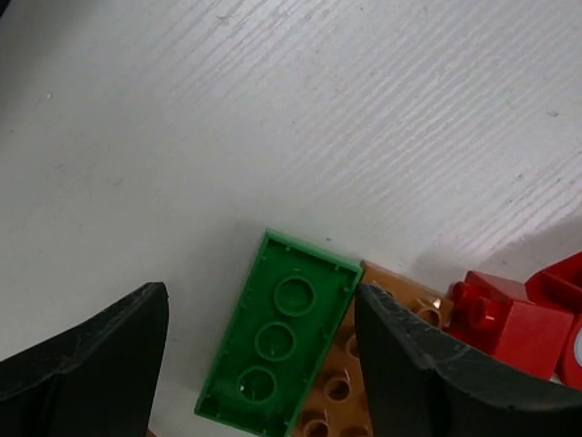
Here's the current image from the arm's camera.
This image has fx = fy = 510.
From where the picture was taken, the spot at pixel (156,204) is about 6.3 inches away.
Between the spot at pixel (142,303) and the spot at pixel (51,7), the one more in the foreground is the spot at pixel (142,303).
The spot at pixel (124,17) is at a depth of 5.9 inches.
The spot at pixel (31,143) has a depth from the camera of 6.1 inches.
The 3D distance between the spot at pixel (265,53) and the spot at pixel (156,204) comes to 2.2 inches.
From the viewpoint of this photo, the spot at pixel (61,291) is 6.4 inches away.
